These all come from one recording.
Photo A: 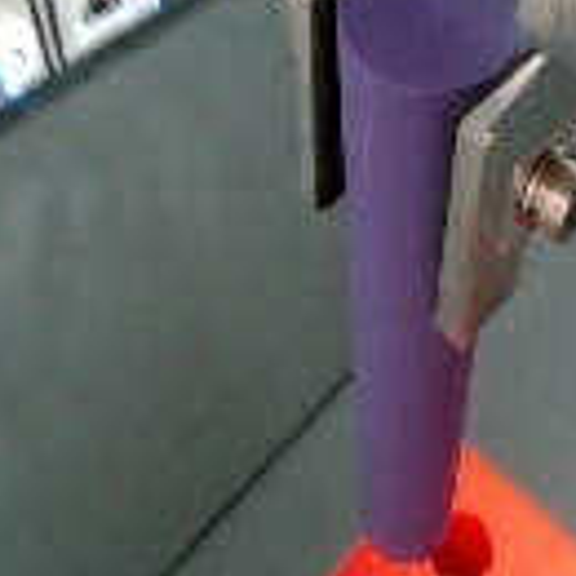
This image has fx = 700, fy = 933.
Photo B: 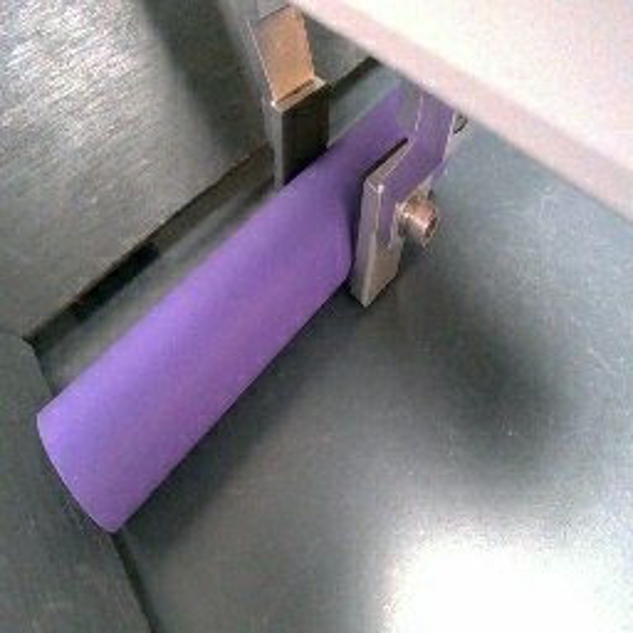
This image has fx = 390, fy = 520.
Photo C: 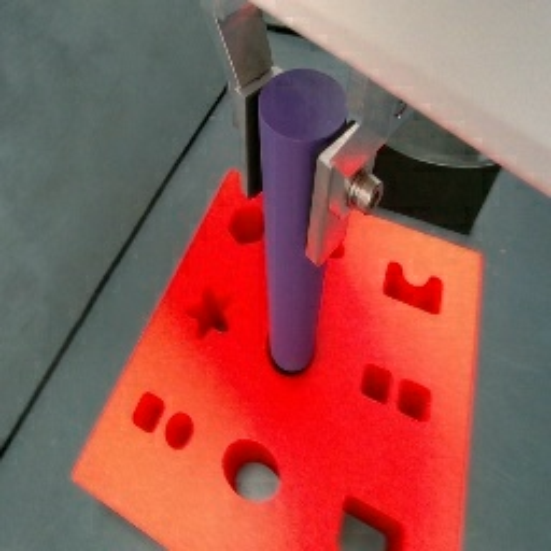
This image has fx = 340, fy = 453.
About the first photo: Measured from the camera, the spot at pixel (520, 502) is 0.370 m away.
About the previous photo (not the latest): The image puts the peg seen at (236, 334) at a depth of 0.126 m.
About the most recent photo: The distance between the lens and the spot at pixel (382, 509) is 0.197 m.
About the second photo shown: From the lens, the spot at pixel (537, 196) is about 0.160 m away.
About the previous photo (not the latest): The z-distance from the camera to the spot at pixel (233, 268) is 0.131 m.
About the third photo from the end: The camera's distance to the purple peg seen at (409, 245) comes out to 0.155 m.
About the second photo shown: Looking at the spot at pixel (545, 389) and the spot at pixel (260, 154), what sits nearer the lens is the spot at pixel (545, 389).
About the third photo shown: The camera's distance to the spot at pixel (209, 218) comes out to 0.303 m.
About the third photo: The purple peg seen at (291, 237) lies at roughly 0.155 m from the camera.
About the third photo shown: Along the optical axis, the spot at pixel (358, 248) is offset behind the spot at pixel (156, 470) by 0.063 m.
